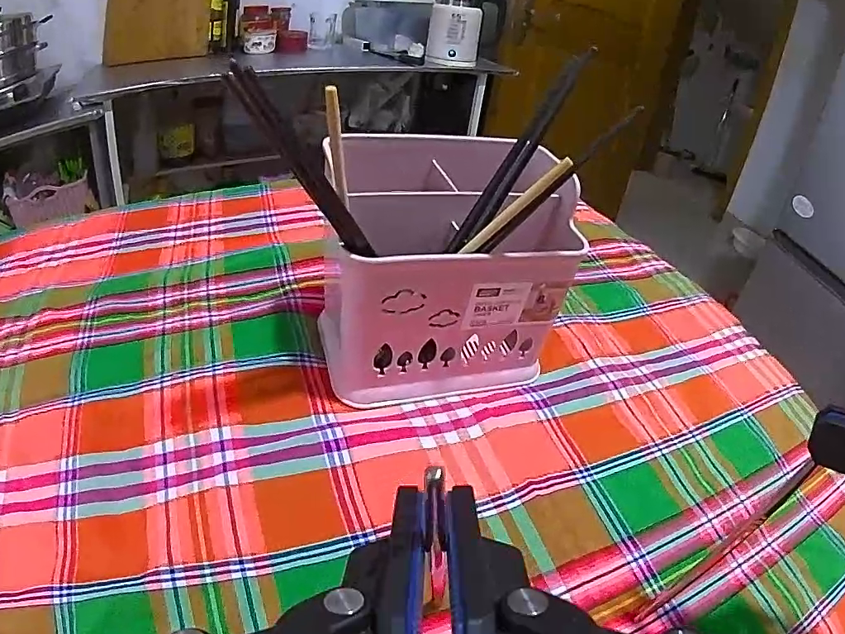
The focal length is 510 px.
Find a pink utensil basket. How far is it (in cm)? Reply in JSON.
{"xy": [410, 323], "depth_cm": 28.6}
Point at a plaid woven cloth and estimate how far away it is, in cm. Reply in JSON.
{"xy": [125, 454], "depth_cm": 25.4}
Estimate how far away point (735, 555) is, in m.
0.266
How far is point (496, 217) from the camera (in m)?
0.252
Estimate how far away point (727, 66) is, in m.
2.927
